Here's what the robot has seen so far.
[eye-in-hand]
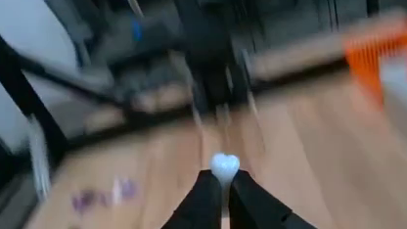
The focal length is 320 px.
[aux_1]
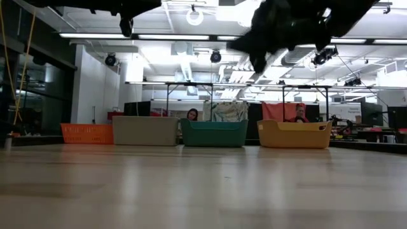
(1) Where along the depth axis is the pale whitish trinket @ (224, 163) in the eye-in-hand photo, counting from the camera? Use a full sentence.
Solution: Seen from the camera, the pale whitish trinket @ (224, 163) in the eye-in-hand photo lies at a depth of 4.1 inches.
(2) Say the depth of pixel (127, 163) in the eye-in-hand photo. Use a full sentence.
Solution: The distance between the lens and pixel (127, 163) in the eye-in-hand photo is 22.9 inches.
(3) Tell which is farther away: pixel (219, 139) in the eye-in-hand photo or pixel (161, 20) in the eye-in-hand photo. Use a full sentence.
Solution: Of pixel (219, 139) in the eye-in-hand photo and pixel (161, 20) in the eye-in-hand photo, the one with the larger depth is pixel (161, 20) in the eye-in-hand photo.
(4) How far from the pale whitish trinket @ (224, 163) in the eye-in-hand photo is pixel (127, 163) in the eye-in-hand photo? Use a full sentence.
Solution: The estimated distance from the pale whitish trinket @ (224, 163) in the eye-in-hand photo to pixel (127, 163) in the eye-in-hand photo is 19.9 inches.
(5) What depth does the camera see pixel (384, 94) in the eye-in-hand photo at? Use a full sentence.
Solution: The depth at pixel (384, 94) in the eye-in-hand photo is 16.0 inches.
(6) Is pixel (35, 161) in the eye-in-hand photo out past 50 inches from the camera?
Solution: No
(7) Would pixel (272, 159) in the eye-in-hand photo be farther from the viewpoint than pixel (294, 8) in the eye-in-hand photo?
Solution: No
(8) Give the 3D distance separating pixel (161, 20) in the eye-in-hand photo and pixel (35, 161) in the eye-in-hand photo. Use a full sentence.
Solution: The Euclidean distance from pixel (161, 20) in the eye-in-hand photo to pixel (35, 161) in the eye-in-hand photo measures 28.4 inches.
